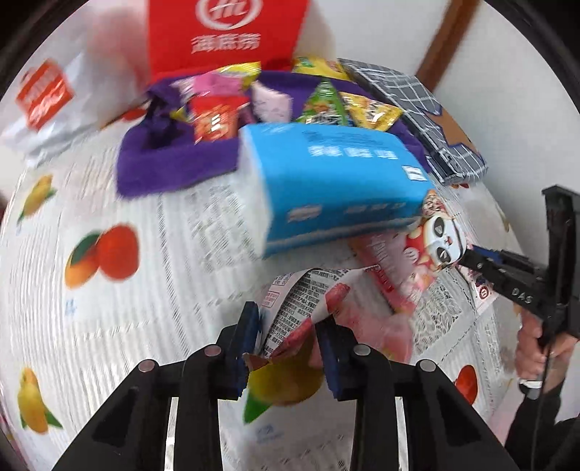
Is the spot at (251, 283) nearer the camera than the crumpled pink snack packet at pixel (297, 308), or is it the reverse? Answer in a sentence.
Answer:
For the spot at (251, 283) versus the crumpled pink snack packet at pixel (297, 308), closer to the camera is the crumpled pink snack packet at pixel (297, 308).
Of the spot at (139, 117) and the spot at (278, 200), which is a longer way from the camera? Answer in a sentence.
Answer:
In this photo, of the spot at (139, 117) and the spot at (278, 200), the more distant one is the spot at (139, 117).
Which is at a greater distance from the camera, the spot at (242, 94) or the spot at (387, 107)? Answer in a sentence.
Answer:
Of the spot at (242, 94) and the spot at (387, 107), the more remote from the camera is the spot at (387, 107).
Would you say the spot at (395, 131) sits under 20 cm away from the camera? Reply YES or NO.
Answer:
NO
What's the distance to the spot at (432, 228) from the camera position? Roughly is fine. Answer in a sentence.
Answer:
Measured from the camera, the spot at (432, 228) is 13 cm away.
